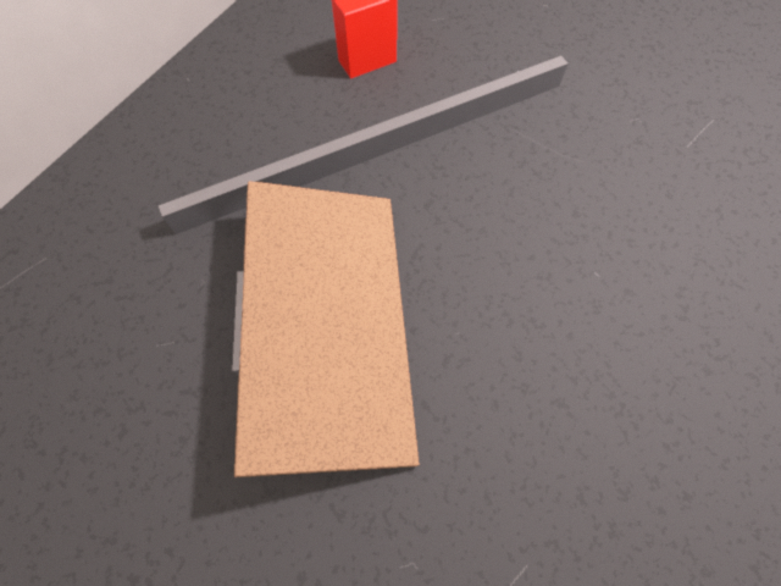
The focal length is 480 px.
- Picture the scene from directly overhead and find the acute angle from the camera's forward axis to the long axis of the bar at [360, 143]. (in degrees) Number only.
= 65
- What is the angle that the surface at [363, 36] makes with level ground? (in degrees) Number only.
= 90
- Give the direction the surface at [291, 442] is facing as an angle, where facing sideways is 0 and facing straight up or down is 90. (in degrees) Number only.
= 71
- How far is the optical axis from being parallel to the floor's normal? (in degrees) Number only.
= 25
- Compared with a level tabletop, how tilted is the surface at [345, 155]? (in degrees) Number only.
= 90
